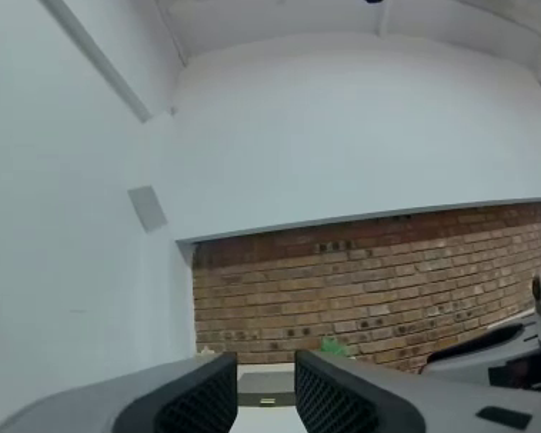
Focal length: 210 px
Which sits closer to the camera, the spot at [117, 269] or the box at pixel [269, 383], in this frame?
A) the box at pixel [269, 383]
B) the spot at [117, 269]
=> A
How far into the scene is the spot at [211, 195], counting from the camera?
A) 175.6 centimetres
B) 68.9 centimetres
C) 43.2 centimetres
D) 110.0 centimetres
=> D
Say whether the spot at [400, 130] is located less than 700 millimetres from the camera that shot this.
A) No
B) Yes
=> A
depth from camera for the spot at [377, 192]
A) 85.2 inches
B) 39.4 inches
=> B
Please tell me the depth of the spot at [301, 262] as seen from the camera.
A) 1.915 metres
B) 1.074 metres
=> B
